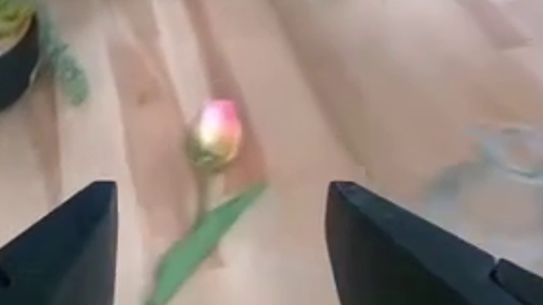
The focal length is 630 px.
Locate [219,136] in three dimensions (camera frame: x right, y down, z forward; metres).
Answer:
(-0.033, -0.010, 0.381)

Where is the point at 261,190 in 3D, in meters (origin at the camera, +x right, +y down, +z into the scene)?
(-0.007, 0.022, 0.389)

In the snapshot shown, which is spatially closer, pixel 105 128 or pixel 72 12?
pixel 105 128

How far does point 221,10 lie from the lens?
509 millimetres

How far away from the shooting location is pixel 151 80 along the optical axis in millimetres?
453

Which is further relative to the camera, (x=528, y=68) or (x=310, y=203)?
(x=528, y=68)

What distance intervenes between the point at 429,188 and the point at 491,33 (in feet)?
0.534

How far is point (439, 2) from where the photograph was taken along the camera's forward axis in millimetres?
518

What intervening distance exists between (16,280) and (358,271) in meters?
0.049

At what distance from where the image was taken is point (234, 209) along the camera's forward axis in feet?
1.239

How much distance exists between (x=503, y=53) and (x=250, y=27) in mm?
186

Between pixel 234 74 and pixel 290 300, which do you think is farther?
pixel 234 74

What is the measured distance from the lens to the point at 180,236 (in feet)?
1.195

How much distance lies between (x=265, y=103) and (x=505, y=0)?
0.222 metres

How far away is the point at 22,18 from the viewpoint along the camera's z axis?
15.49 inches

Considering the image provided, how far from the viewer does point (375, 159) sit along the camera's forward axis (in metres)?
0.409

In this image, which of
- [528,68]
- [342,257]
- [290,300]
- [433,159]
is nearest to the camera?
[342,257]

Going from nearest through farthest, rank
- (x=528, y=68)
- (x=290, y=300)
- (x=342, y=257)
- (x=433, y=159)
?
1. (x=342, y=257)
2. (x=290, y=300)
3. (x=433, y=159)
4. (x=528, y=68)

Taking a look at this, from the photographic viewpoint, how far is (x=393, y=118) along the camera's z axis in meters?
0.432

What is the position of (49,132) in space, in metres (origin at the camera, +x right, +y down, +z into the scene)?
(-0.153, -0.014, 0.416)

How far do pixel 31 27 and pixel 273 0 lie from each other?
204 mm

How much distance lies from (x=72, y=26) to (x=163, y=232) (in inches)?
8.71

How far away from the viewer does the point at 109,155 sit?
1.326 feet
